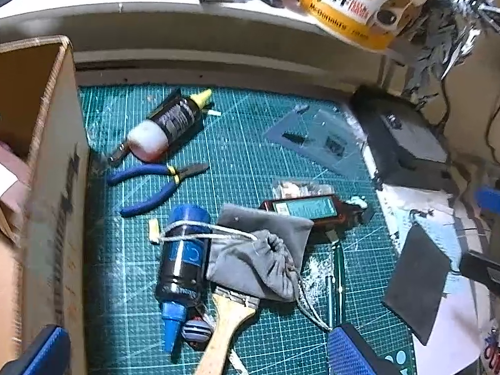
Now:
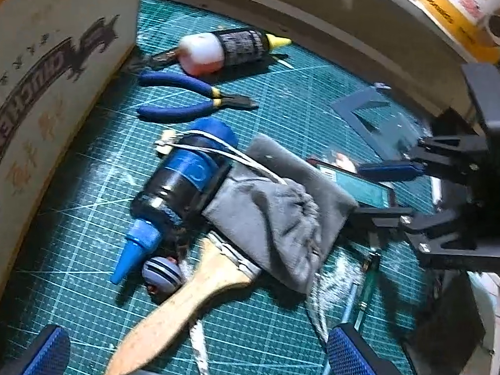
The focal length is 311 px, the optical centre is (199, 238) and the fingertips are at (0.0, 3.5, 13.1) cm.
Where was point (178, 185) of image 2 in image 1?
[183, 270]
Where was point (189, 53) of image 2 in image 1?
[140, 145]
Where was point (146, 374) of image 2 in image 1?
out of view
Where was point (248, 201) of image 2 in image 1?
[235, 259]
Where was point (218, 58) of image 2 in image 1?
[164, 141]
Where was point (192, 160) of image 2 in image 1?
[184, 247]
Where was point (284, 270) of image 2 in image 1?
[276, 295]
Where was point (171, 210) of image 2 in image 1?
[187, 290]
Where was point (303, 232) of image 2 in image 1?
[280, 266]
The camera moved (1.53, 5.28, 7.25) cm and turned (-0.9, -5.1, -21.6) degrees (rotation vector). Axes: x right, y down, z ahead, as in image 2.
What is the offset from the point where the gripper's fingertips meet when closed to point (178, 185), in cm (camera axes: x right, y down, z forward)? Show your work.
Match in image 1: (183, 270)
Lens distortion: small
With the camera's turn undone = (183, 270) rotated by (0.9, 5.1, 21.6) degrees = (200, 262)
Parallax in y = 262 - 185 = 77 px
Pixels from centre = 262 - 238 = 24 px
Depth = (focal length × move down - pixels from centre × move ahead) / parallax = (311 × 5.28 - 24 × 7.25) / 77 = (1642.08 - 174) / 77 = 1468.08 / 77 = 19.1 cm
Right of the camera = (x - centre x) × depth / focal length = (178 - 199) × 19.1 / 311 = -1.3 cm
Down from the camera = (y - centre y) × depth / focal length = (185 - 238) × 19.1 / 311 = -3.3 cm
From the fingertips = (right, down, depth) - fingertips = (-1.3, -3.3, 19.1) - (0.0, 3.5, 13.1) = (-1.3, -6.8, 6.0) cm
Between the fingers? no
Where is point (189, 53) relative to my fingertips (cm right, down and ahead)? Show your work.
Match in image 1: (140, 145)
Lens distortion: too large to triangulate
Estimated depth ≈ 24.1 cm
Right of the camera ≈ -0.9 cm
Down from the camera ≈ -16.5 cm
From the fingertips = (right, down, depth) - fingertips = (-0.9, -16.5, 24.1) - (0.0, 3.5, 13.1) = (-0.9, -20.0, 11.0) cm
Between the fingers? no
